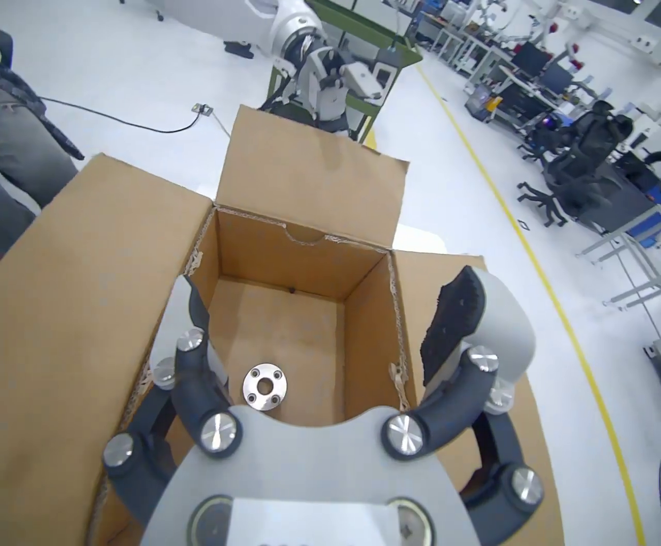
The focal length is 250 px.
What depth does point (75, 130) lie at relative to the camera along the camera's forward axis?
3.947 ft

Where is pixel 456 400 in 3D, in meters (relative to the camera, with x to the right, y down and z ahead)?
(0.038, 0.036, 0.065)

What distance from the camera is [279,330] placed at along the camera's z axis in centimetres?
38.3

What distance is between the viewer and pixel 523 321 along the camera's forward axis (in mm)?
76

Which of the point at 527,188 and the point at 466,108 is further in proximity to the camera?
the point at 466,108

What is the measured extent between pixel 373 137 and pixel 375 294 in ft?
7.45

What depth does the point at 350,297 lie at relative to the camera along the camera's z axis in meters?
0.42

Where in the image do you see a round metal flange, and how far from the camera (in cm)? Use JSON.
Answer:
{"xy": [264, 388], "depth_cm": 32.7}

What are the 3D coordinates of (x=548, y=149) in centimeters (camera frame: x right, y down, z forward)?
(328.6, -167.8, 319.5)

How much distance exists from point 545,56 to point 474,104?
122.4cm

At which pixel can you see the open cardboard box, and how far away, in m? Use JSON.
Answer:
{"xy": [310, 155], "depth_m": 0.295}

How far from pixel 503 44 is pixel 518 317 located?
20.580 feet

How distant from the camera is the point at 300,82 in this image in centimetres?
31.0

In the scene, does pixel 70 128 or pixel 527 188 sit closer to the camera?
pixel 70 128

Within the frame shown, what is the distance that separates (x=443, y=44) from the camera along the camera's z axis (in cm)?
423.1

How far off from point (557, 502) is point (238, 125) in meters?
0.47

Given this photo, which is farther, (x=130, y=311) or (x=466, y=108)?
(x=466, y=108)

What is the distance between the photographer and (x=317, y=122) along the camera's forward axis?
12.94 inches

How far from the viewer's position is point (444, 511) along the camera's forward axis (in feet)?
0.16
